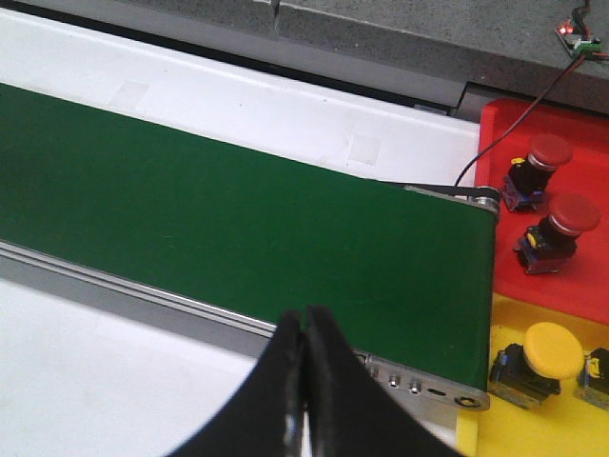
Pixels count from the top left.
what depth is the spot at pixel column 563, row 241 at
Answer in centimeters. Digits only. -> 38.6
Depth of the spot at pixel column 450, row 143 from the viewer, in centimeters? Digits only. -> 52.7
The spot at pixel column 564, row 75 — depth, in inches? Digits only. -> 18.3
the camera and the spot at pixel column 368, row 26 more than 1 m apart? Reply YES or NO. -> NO.
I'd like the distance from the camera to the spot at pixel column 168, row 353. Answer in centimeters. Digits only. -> 36.8
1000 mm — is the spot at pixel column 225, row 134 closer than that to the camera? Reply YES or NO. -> YES.
